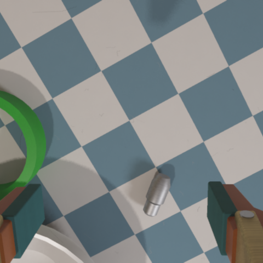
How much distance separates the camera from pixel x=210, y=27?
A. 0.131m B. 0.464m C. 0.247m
C
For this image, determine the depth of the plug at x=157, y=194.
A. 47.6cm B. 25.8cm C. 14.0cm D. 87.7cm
B
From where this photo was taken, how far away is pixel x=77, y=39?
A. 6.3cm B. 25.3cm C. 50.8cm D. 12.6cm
B
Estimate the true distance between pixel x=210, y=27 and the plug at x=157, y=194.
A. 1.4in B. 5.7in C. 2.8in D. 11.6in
B
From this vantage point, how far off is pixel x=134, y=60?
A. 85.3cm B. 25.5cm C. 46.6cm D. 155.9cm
B
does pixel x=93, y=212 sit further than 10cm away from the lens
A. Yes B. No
A
